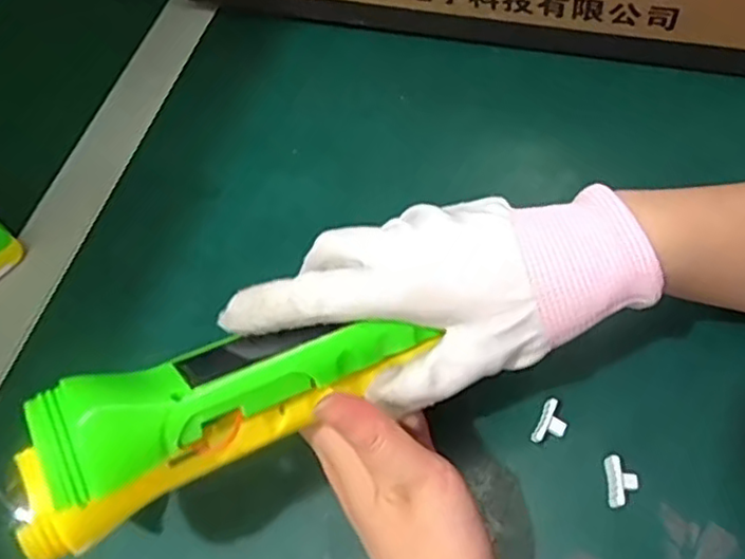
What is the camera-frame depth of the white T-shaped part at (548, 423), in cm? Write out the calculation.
Edge pixels: (556, 398), (536, 444)
Real size across the line of sight: about 2.3 cm
Size in the image = sqrt((556 - 536)^2 + (444 - 398)^2) = 50 px
Focal length: about 680 px
Depth = focal length * real size / size in the image = 680 * 2.3 / 50 = 31.3 cm
